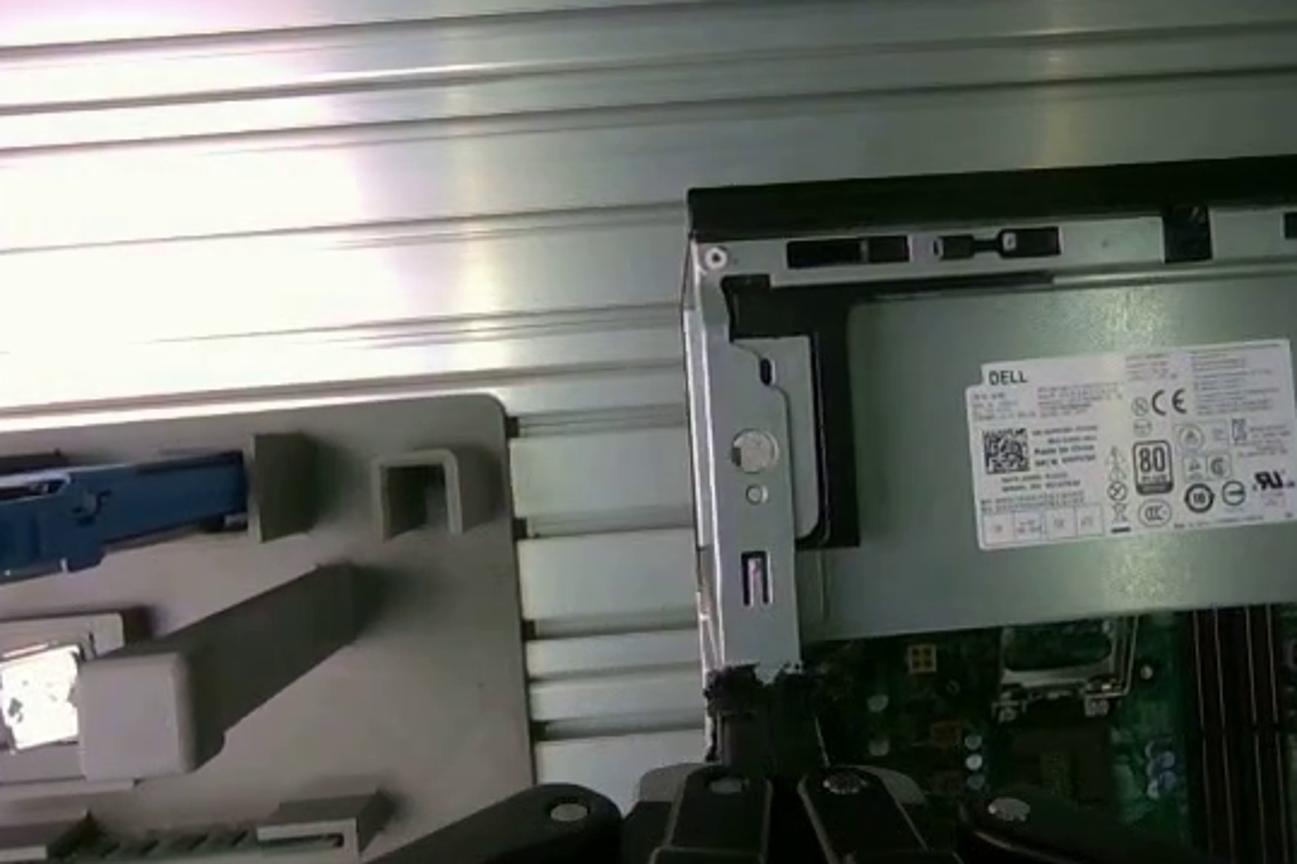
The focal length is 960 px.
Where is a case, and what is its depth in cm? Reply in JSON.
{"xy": [742, 441], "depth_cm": 20.2}
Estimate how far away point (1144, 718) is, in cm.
35.7
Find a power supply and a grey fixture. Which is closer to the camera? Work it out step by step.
Power supply: pixel (1088, 441), depth ~ 21.7 cm
Grey fixture: pixel (415, 711), depth ~ 36.2 cm
Comparison: 21.7 < 36.2
Answer: power supply
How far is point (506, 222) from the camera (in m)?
0.37
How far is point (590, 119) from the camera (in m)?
0.37
